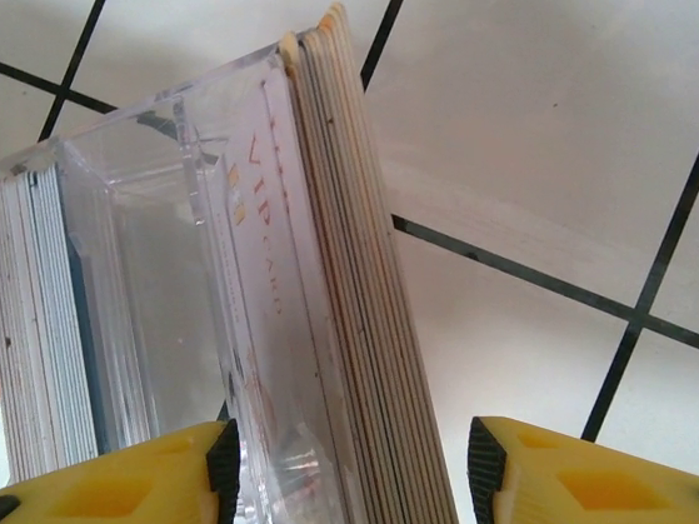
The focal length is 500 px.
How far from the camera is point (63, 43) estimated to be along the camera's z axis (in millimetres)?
172

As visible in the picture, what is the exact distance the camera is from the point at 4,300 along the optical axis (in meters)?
0.102

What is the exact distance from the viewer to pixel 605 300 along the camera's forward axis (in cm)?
14.0

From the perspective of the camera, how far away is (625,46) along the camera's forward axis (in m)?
0.144

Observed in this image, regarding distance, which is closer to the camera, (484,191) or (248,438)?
(248,438)

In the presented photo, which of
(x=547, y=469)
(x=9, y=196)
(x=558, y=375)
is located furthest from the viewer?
(x=558, y=375)

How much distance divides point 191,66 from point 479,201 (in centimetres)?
10.4

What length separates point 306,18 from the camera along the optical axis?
0.159 m

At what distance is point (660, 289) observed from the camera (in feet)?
0.454

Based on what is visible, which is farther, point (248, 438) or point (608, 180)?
point (608, 180)

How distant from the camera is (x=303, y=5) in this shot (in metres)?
0.159

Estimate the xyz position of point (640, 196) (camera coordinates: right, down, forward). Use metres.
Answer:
(0.083, -0.019, 0.141)

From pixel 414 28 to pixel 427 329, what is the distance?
93 mm

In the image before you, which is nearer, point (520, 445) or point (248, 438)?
point (520, 445)

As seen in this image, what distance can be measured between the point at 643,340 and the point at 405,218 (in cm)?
7.5

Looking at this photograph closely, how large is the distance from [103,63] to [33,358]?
11.3 cm

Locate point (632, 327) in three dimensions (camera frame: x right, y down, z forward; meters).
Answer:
(0.079, 0.018, 0.139)

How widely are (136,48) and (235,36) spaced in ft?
0.117

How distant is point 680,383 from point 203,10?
0.186 m

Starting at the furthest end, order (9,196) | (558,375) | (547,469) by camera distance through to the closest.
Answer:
(558,375), (9,196), (547,469)

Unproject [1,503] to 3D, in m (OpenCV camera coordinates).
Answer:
(-0.044, 0.031, 0.061)

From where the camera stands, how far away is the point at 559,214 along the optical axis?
0.471 feet

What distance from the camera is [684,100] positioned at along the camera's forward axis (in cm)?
14.0
